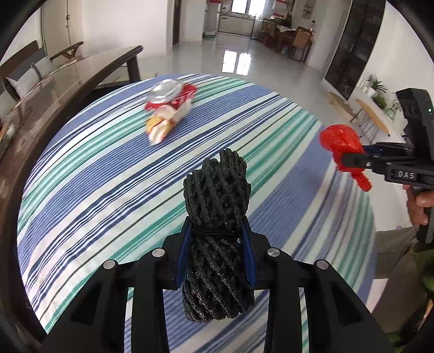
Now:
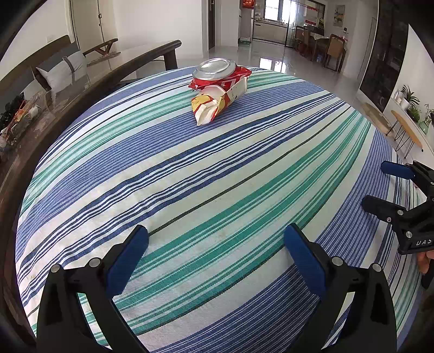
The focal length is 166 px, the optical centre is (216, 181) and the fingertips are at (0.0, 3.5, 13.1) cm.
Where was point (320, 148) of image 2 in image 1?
[251, 154]
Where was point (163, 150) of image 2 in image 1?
[127, 168]
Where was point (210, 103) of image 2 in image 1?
[161, 124]
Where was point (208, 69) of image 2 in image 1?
[159, 91]
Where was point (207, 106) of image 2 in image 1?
[159, 127]
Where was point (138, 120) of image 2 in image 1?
[107, 141]
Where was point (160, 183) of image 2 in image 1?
[128, 195]
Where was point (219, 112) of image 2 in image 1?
[166, 133]
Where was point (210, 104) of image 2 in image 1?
[161, 125]
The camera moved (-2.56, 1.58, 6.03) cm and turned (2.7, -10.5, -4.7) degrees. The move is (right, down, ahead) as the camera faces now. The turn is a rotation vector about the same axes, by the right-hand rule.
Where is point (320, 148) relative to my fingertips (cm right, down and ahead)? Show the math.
In image 1: (251, 154)
Lens distortion: too large to triangulate
Depth ≈ 16.7 cm
Right of the camera ≈ 12.3 cm
Down from the camera ≈ -3.9 cm
From the fingertips = (right, down, depth) − fingertips = (12.3, -3.9, 16.7) − (0.0, 3.5, 13.1) = (12.3, -7.4, 3.6) cm
Between the fingers? no
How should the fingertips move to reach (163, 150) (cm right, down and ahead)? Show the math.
In image 1: (127, 168)
Lens distortion: large, but it mostly cancels out here
Corrected for the turn = (127, 168) rotated by (-2.7, 10.5, 4.7) degrees = (164, 171)
Disparity in y = 171 − 150 = 21 px
Pixels from centre = 171 − 181 = -10 px
Depth = (focal length × move down − pixels from centre × move ahead) ÷ disparity = (166 × 1.58 − (-10) × 6.03) ÷ 21 = (262.28 − (-60.3)) ÷ 21 = 322.58 ÷ 21 = 15.4 cm
Right of the camera ≈ -5.2 cm
Down from the camera ≈ -3.0 cm
From the fingertips = (right, down, depth) − fingertips = (-5.2, -3.0, 15.4) − (0.0, 3.5, 13.1) = (-5.2, -6.5, 2.3) cm
Between the fingers? no
